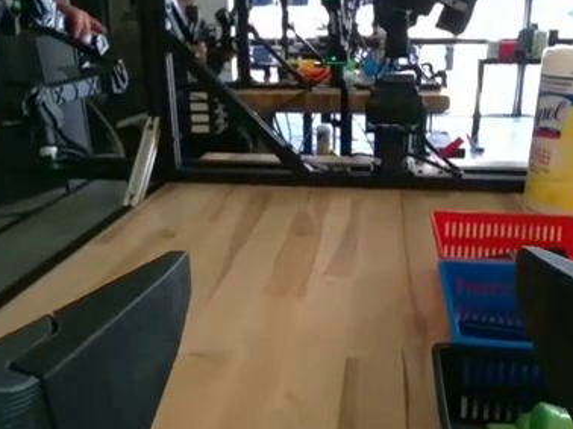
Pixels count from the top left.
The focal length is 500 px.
> How would you describe where the black basket at (x=490, y=379) is, relative to the fingers, on all three gripper axes, in centimeters?
right by 9.7, then down by 16.0, then forward by 15.2
